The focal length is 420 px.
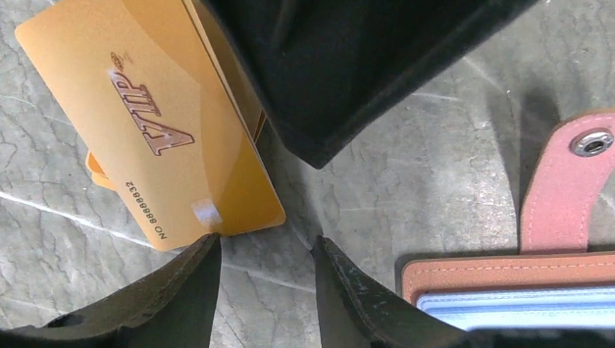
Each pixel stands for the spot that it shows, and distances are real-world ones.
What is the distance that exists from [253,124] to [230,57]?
0.022 meters

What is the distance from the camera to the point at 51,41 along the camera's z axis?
0.119 m

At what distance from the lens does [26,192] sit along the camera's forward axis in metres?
0.155

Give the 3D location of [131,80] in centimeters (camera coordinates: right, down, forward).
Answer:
(-5.2, -2.7, 12.3)

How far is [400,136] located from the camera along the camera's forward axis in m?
0.146

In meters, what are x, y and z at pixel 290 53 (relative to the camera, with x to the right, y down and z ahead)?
(-0.003, -0.022, 0.080)

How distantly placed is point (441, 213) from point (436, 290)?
1.06 inches

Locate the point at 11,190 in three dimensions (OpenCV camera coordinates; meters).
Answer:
(-0.114, 0.006, 0.155)

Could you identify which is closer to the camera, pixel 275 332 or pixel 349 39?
pixel 349 39

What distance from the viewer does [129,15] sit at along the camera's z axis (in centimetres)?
11.5

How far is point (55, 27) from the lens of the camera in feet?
0.385

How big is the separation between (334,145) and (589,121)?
72 mm

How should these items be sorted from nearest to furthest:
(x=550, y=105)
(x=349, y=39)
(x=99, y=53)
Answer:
(x=349, y=39), (x=99, y=53), (x=550, y=105)

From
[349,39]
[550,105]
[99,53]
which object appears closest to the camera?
[349,39]

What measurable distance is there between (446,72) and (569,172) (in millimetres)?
48

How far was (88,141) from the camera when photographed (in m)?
0.131

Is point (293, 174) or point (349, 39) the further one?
point (293, 174)

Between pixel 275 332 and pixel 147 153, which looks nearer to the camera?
pixel 147 153

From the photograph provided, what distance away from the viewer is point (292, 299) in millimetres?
156

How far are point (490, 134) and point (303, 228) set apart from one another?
7.1 centimetres

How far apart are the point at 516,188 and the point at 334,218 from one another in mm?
62

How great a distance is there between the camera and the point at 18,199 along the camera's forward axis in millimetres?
155

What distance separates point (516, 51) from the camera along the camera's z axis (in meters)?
0.140
